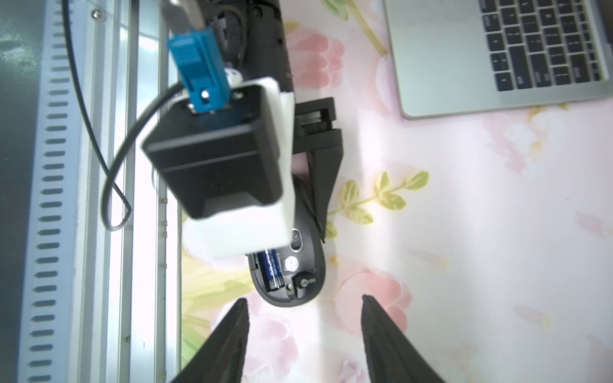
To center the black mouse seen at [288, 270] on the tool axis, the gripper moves 12 millimetres to the left and 36 millimetres down.
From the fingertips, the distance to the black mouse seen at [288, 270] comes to 67 millimetres.
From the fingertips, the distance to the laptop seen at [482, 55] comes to 266 millimetres.
